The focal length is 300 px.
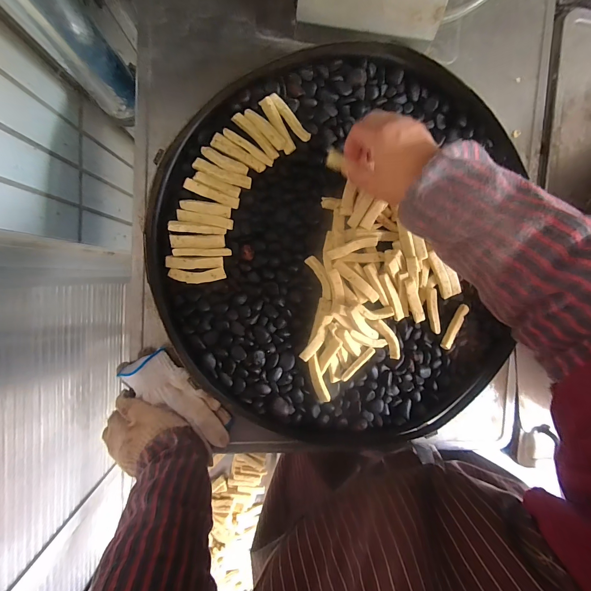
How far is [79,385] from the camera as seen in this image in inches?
29.37

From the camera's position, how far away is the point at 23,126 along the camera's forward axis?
42.7 cm

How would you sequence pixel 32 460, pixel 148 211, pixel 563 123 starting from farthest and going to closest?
pixel 32 460
pixel 563 123
pixel 148 211

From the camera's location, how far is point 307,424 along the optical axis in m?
0.443

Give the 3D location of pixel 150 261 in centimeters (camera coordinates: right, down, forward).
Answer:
(-18.4, -4.3, 38.2)

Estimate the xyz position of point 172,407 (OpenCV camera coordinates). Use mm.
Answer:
(-183, 167, 447)

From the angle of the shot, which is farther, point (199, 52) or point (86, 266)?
point (86, 266)

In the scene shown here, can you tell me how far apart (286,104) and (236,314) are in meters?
0.295

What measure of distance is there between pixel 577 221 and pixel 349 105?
0.317 m

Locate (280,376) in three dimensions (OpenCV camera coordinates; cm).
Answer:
(-2.1, 11.8, 43.6)

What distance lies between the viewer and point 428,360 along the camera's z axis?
0.464 m

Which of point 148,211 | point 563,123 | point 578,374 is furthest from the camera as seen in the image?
point 563,123

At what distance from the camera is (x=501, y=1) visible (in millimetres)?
485

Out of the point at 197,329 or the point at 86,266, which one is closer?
the point at 197,329

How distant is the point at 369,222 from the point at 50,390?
0.743 m

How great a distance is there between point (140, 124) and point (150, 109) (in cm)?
2.6

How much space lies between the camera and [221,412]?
0.459 meters

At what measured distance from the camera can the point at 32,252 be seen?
1.909 feet

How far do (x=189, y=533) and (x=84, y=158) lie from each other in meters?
0.625

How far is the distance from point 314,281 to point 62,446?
73.2 cm

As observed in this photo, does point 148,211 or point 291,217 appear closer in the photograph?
point 148,211

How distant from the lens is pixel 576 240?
0.776ft

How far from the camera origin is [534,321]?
265 mm
